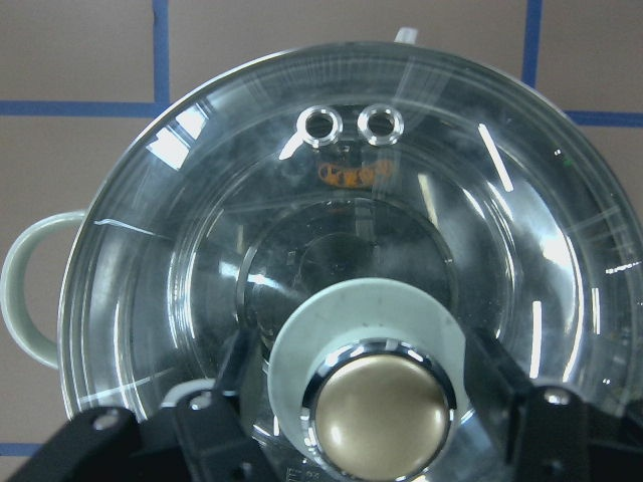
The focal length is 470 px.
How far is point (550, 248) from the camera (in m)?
0.20
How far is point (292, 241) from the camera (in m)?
0.24
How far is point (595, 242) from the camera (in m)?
0.19
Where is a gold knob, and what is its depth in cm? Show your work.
Pixel: (380, 405)
Edges: (320, 450), (440, 384)
Span in pixels = √((440 − 320)² + (450 − 384)²) = 137 px
True span ≈ 3.8 cm
Depth = focal length × true span / span in pixels = 470 × 3.8 / 137 = 13.0 cm
